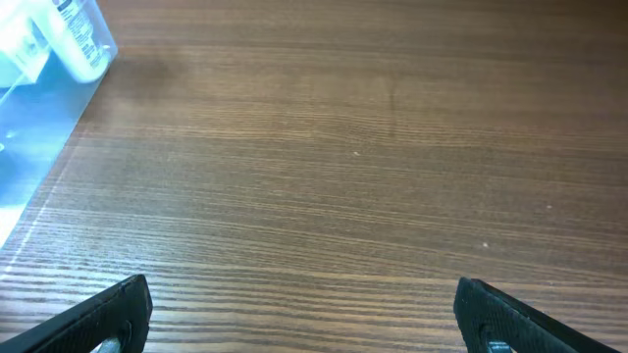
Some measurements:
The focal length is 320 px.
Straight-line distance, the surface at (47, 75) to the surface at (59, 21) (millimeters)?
I get 44mm.
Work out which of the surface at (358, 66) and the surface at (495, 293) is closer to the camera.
The surface at (495, 293).
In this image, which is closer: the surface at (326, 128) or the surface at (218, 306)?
The surface at (218, 306) is nearer.
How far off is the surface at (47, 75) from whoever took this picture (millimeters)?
It's about 242mm away.
